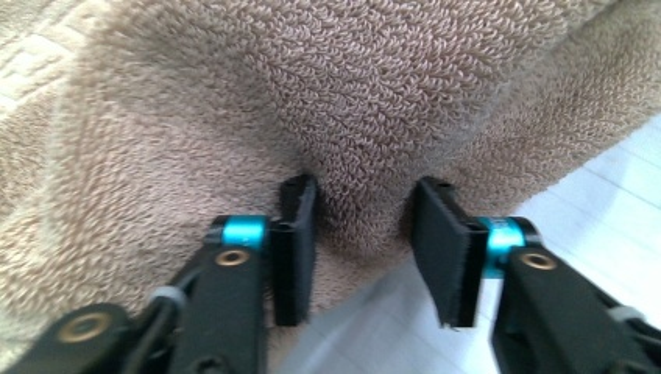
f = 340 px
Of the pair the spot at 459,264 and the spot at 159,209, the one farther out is the spot at 159,209.
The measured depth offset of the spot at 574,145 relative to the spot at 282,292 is 0.03 m.
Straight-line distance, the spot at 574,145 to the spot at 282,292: 0.10 m.
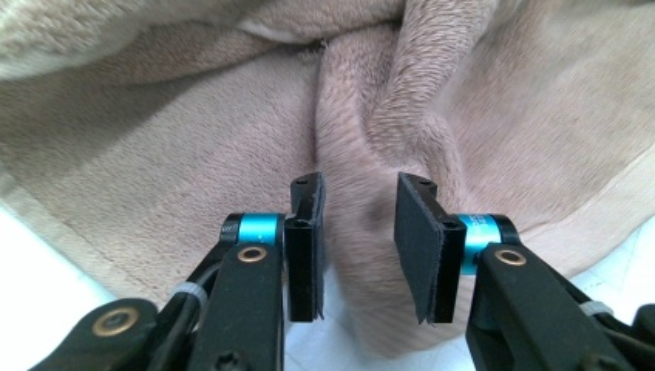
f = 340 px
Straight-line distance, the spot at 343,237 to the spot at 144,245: 0.08 m.
